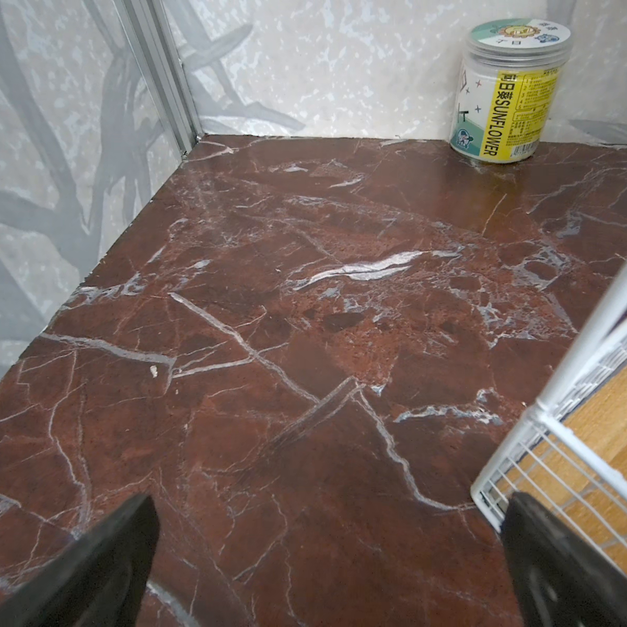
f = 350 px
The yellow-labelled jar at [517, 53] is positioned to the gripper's right.
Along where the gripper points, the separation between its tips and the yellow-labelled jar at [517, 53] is 26cm.
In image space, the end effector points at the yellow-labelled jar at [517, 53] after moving up.
